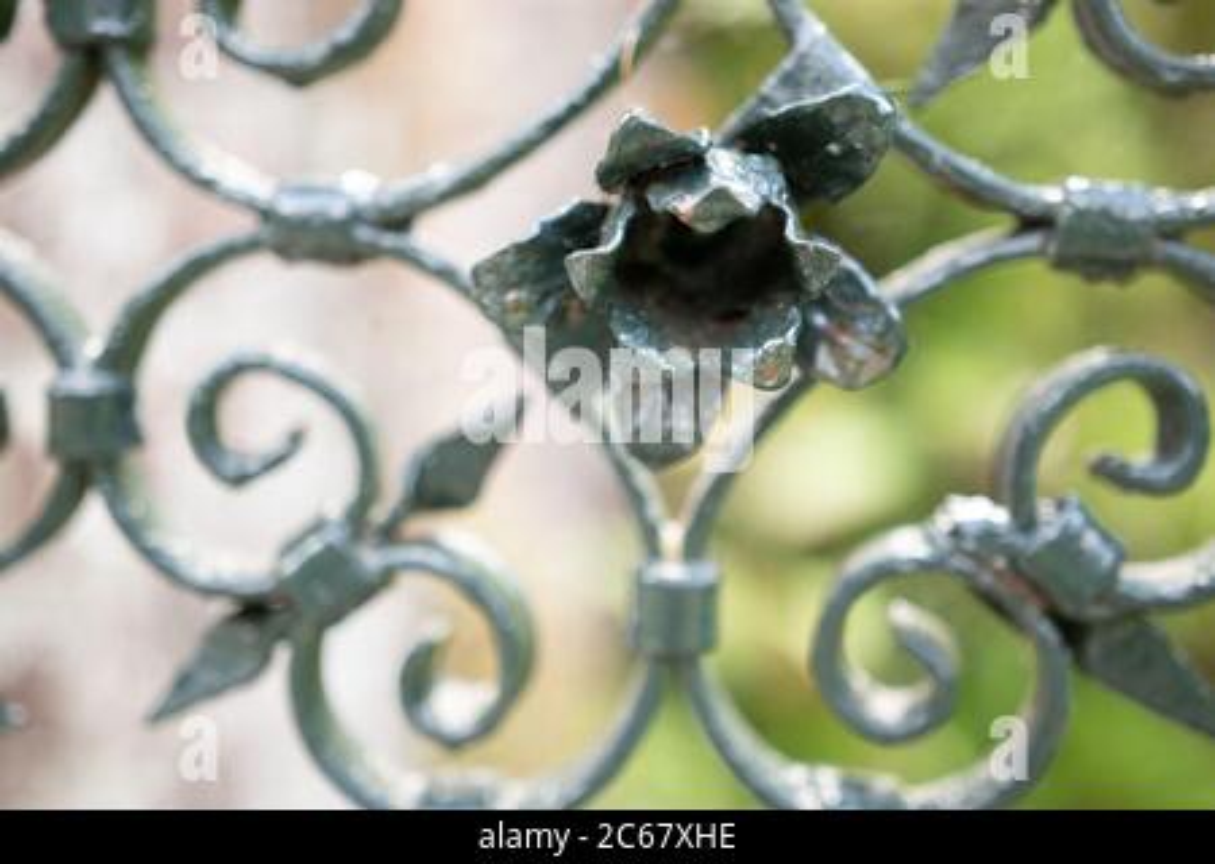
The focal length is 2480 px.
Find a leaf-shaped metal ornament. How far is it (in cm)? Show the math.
Pixel: (225, 660)
Opposite edges: (152, 722), (284, 614)
Size in pixels = √((284 - 152)² + (722 - 614)²) = 171 px
Real size ≈ 3.6 cm
Depth = focal length · real size / size in pixels = 2480 · 3.6 / 171 = 52.2 cm
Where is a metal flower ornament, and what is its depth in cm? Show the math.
Pixel: (711, 257)
Opposite edges: (490, 311), (878, 160)
Size in pixels = √((878 - 490)² + (311 - 160)²) = 416 px
Real size ≈ 7.1 cm
Depth = focal length · real size / size in pixels = 2480 · 7.1 / 416 = 42.3 cm
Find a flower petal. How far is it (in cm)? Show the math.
Pixel: (714, 338)
Opposite edges: (608, 325), (795, 346)
Size in pixels = √((795 - 608)² + (346 - 325)²) = 188 px
Real size ≈ 3.1 cm
Depth = focal length · real size / size in pixels = 2480 · 3.1 / 188 = 40.9 cm
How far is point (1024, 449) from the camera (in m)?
0.483
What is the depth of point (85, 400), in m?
0.513
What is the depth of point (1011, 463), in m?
0.486
